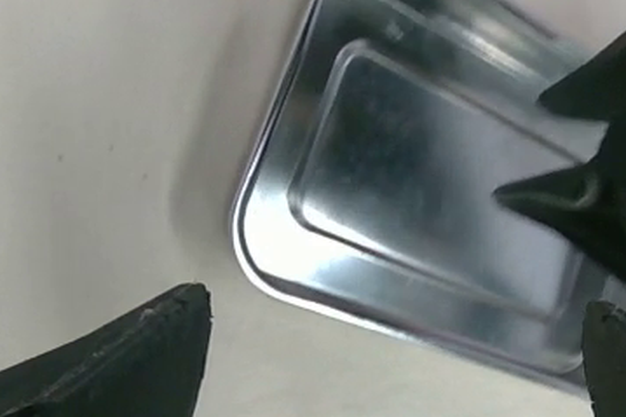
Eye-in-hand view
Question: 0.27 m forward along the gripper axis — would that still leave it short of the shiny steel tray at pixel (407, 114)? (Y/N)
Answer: N

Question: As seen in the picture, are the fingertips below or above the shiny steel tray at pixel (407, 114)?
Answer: below

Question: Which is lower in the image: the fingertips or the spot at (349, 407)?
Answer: the spot at (349, 407)

